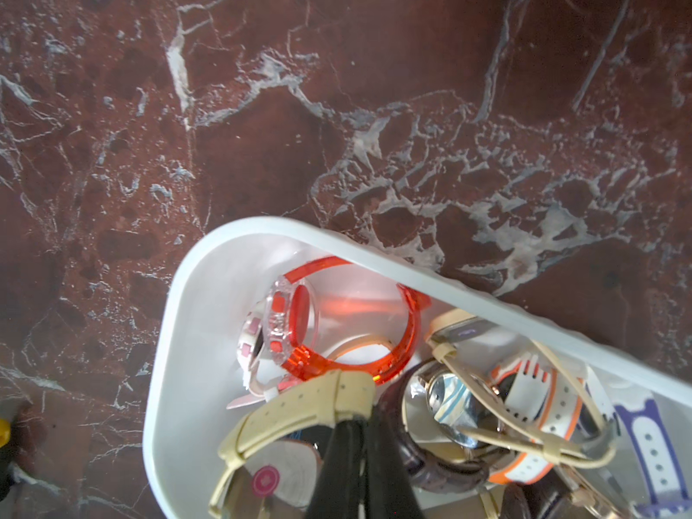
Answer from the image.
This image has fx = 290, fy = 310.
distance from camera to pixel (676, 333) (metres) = 0.136
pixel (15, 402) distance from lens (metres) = 0.273
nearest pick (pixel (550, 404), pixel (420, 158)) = pixel (550, 404)
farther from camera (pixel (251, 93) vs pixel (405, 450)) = pixel (251, 93)
